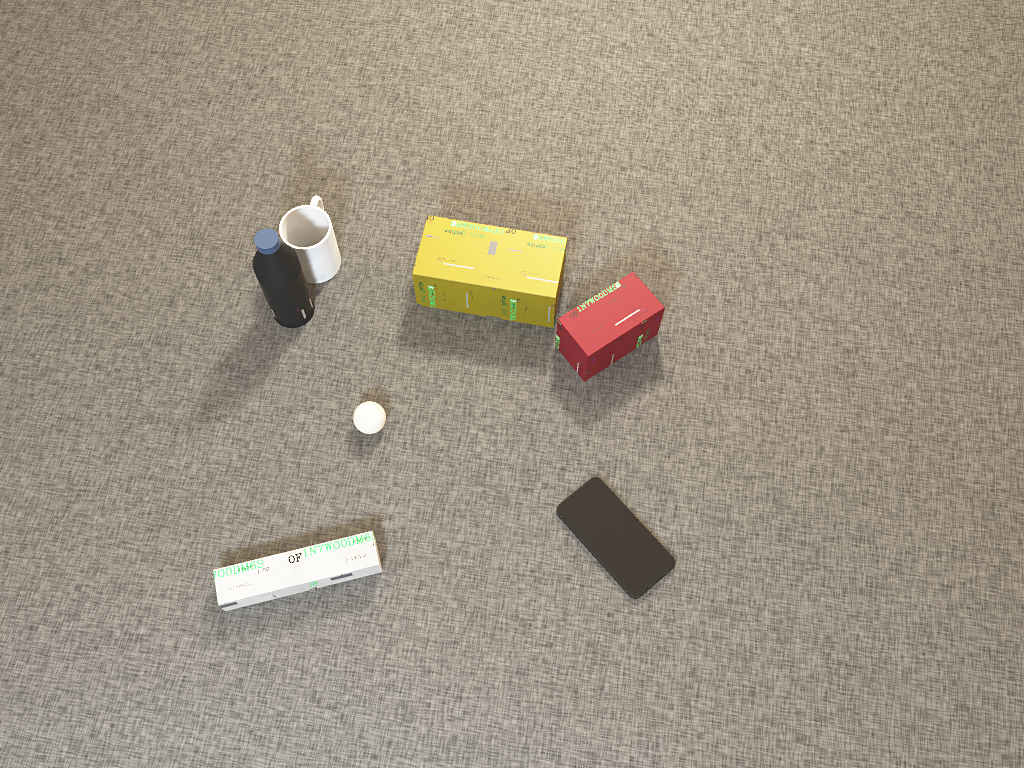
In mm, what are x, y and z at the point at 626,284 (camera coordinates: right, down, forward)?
(153, -133, 1412)

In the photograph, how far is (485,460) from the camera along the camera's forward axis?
4.567 feet

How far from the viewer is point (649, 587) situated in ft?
4.313

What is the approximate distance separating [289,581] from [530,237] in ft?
1.804

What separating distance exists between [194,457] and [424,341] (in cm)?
34.3

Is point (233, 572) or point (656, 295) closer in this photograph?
point (233, 572)

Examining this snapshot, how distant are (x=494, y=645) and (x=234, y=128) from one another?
0.878 metres

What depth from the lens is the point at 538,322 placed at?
4.812 ft

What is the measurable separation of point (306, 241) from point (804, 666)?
88.3 centimetres

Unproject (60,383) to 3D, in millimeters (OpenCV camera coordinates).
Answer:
(-614, -1, 1436)

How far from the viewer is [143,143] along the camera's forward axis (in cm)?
160.2

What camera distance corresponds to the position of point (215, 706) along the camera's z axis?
126.1 cm

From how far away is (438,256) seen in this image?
1421mm

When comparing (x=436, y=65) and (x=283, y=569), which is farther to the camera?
(x=436, y=65)

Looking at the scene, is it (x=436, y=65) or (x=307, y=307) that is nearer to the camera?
(x=307, y=307)

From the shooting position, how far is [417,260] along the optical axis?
141.8 centimetres

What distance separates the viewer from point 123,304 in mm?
1487

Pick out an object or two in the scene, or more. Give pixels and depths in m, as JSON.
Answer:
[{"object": "mug", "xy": [308, 233], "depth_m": 1.505}]
